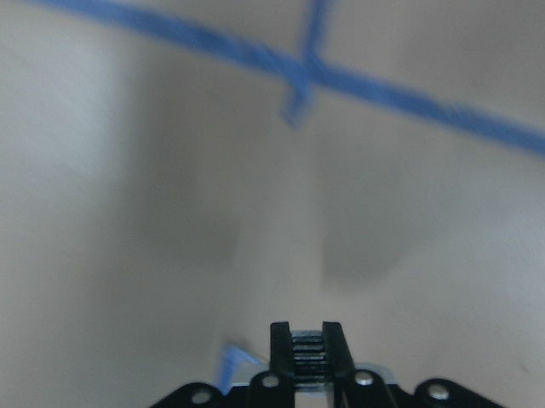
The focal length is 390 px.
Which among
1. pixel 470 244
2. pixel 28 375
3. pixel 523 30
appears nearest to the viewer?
pixel 523 30

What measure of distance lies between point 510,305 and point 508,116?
4.07 inches

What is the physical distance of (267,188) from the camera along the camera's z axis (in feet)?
0.65

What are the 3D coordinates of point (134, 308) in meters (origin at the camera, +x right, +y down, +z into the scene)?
(-0.079, 0.058, 0.221)

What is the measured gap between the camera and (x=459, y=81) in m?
0.18

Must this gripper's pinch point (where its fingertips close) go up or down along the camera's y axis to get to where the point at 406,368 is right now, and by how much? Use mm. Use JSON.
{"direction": "down", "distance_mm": 38}

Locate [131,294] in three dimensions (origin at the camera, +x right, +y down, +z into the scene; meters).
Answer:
(-0.079, 0.049, 0.218)

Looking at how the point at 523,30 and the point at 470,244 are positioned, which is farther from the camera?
the point at 470,244

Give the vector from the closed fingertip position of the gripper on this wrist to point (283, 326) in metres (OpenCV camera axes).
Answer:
(-0.009, -0.010, -0.007)

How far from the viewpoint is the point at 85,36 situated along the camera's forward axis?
17.6cm

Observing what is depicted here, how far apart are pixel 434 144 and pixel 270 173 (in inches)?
3.13

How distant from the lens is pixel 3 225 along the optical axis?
0.21 m

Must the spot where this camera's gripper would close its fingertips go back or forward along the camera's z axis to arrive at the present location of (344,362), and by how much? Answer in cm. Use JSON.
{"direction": "back", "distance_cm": 3.5}

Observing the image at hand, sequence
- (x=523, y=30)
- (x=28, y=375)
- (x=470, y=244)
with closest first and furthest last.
(x=523, y=30) → (x=470, y=244) → (x=28, y=375)

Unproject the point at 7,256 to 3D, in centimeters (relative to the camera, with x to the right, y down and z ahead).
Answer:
(-14.5, 2.7, 21.3)

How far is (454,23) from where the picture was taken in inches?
6.69

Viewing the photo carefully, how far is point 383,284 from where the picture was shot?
0.696ft

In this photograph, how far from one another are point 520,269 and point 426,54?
0.12 metres

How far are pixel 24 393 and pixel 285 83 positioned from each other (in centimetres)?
24.4

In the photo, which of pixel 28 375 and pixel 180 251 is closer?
pixel 180 251

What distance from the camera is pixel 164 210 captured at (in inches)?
7.95

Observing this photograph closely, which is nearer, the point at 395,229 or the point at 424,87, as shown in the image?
the point at 424,87

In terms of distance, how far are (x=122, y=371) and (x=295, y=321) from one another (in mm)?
109

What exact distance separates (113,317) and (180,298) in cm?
4.1

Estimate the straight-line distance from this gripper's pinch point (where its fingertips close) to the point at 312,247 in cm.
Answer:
5.8

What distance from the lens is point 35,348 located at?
232 mm

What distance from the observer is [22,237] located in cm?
20.9
